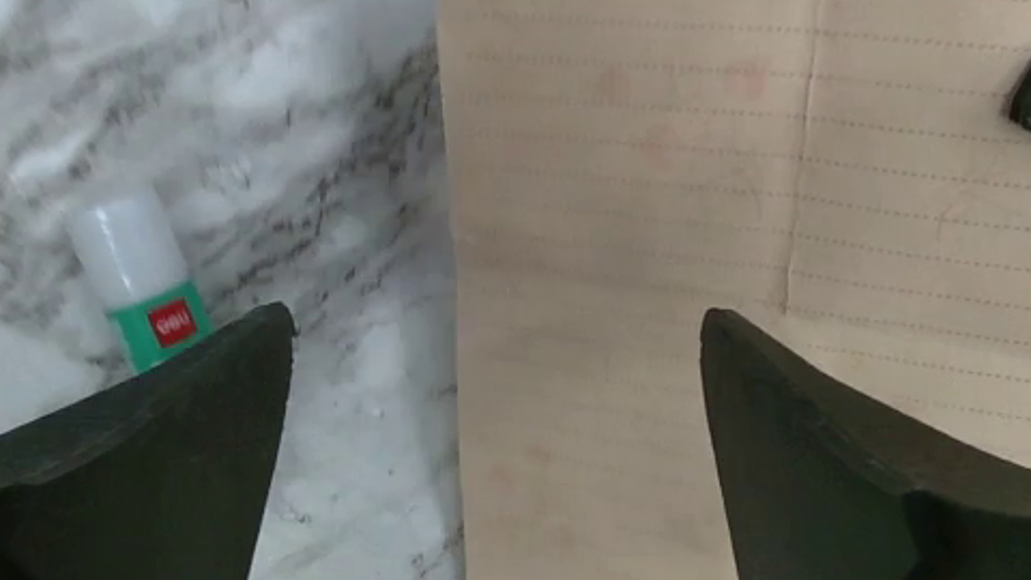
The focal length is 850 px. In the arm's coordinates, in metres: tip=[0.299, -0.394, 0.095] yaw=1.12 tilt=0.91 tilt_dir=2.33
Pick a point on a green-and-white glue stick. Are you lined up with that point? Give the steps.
Green-and-white glue stick: at (123, 237)
Spot straight below the gripper: (384, 283)
Offset right in the picture ≈ -0.062 m
Offset up in the picture ≈ 0.015 m
Picture right, in the arm's axes = (cos(yaw), sin(yaw)) = (cos(1.12), sin(1.12)) = (0.436, 0.900)
Picture up, in the arm's axes = (-sin(yaw), cos(yaw)) = (-0.900, 0.436)
Move = offset right × picture right + offset up × picture up = -0.062 × (0.436, 0.900) + 0.015 × (-0.900, 0.436) = (-0.041, -0.049) m
New position = tip + move = (0.299, -0.394) + (-0.041, -0.049) = (0.258, -0.443) m
Distance to move = √((-0.041)² + (-0.049)²) = 0.064 m
Lined up (within 0.02 m)? 0.064 ≥ 0.02, so no
